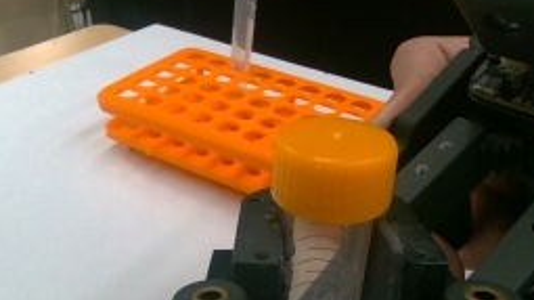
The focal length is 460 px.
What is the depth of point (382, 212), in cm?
8.9
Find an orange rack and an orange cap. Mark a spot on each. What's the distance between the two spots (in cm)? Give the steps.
Orange rack: pixel (199, 114), depth ≈ 32.9 cm
Orange cap: pixel (336, 152), depth ≈ 8.2 cm
Offset across the image ≈ 9.1 cm
Depth offset = 32.9 - 8.2 = 24.7 cm
Total distance = √(offset across the image² + depth offset²) = √(9.1² + 24.7²) = 26.3 cm
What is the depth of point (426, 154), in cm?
13.3
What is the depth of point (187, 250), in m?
0.29
